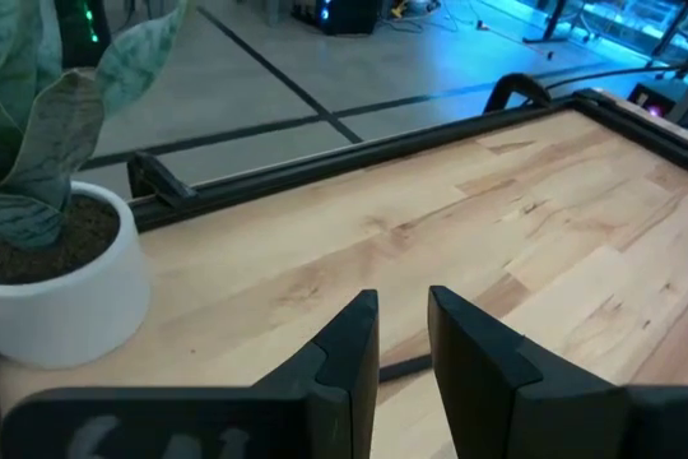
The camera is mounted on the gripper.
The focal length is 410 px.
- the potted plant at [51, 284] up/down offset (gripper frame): down 1.6 inches
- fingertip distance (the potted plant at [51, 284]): 7.8 inches
